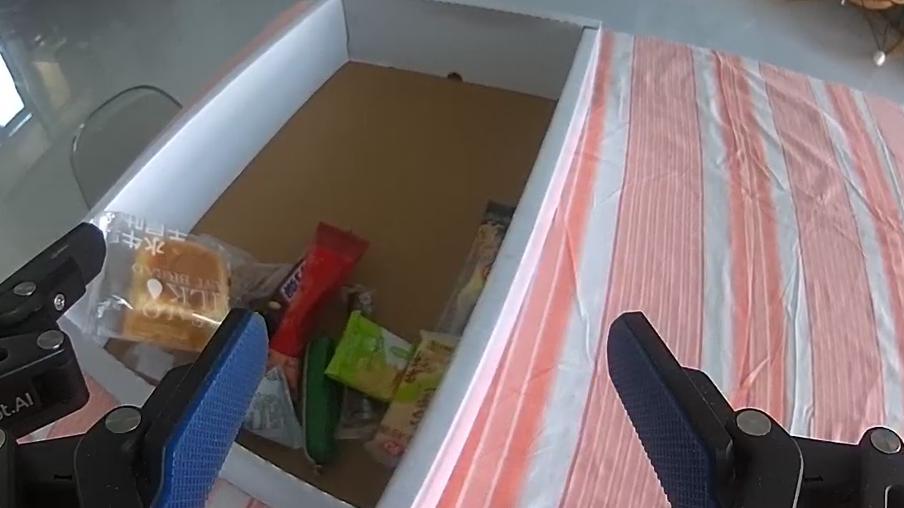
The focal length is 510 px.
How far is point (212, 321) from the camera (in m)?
0.287
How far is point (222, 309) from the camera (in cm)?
29.7
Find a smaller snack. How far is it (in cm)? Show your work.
Position in the image: (372, 357)
Edges: (338, 341), (402, 373)
Apparent size = sqrt((402 - 338)^2 + (373 - 341)^2) = 72 px
Actual size ≈ 4.6 cm
Distance from the camera = focal length * actual size / apparent size = 510 * 4.6 / 72 = 32.6 cm
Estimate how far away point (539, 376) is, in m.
0.319
